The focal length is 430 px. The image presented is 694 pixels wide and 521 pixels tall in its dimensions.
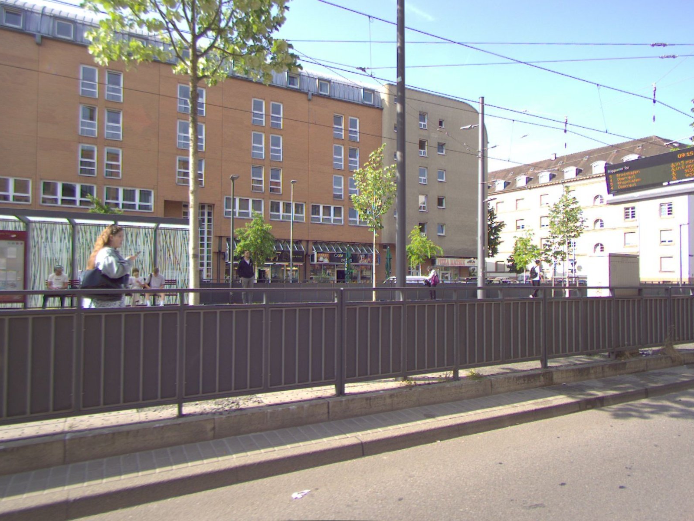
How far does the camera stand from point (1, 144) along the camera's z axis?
27800 mm

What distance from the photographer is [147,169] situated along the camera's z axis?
32059 mm

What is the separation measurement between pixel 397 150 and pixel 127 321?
300 cm

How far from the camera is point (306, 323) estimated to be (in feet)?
12.6

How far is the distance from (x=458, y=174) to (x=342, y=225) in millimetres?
14928

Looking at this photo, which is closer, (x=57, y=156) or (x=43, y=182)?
(x=57, y=156)

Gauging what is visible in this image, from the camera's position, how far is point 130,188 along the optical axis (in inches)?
1344

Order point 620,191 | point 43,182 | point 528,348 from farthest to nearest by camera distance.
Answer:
1. point 43,182
2. point 620,191
3. point 528,348

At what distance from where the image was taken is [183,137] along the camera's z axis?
13.1 ft

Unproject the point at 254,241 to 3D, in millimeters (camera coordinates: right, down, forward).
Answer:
(-6347, -1239, 29051)

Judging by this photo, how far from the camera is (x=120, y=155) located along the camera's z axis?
102 feet

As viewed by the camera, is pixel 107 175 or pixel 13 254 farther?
pixel 107 175

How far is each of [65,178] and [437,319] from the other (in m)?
33.3

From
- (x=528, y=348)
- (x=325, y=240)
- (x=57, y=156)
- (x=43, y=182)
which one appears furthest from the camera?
(x=325, y=240)

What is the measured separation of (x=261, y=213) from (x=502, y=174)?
171ft

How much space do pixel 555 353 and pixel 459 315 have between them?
5.67ft

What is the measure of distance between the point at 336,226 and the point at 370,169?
75.7 ft

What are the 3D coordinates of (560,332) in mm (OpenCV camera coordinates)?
(2700, 881, 5527)

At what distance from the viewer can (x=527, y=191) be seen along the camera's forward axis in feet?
222

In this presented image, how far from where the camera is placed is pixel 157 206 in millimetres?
32378

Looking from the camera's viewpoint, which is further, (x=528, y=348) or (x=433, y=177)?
(x=433, y=177)

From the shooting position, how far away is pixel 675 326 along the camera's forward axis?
6956 mm

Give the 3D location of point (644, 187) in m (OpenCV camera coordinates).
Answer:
(5.79, -1.36, 8.57)
